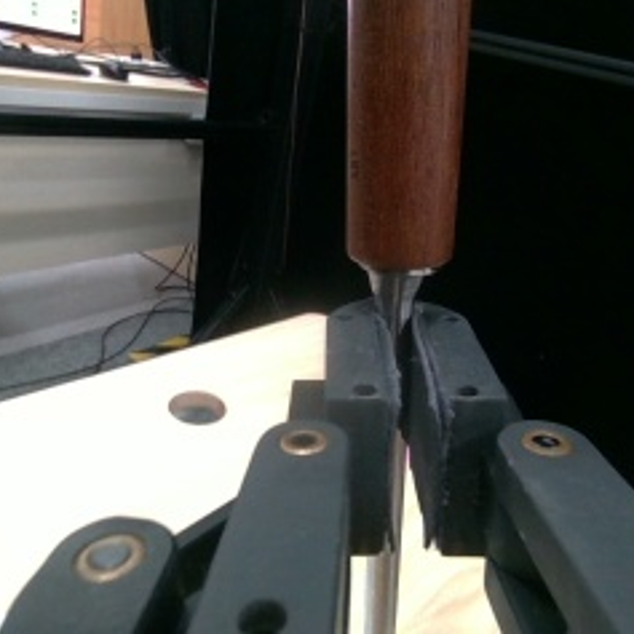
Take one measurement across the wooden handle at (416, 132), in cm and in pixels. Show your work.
True size ~ 1.7 cm
Opposite edges: (349, 132), (458, 132)
Apparent size = 458 - 349 = 109 px
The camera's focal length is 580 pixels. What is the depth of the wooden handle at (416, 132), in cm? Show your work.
Distance from the camera = focal length * true size / apparent size = 580 * 1.7 / 109 = 9.0 cm
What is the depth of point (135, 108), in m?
1.45
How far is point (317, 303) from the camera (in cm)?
158.4
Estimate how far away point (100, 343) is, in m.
1.74
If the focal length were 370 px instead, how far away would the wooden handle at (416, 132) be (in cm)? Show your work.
Distance from the camera = focal length * true size / apparent size = 370 * 1.7 / 109 = 5.8 cm
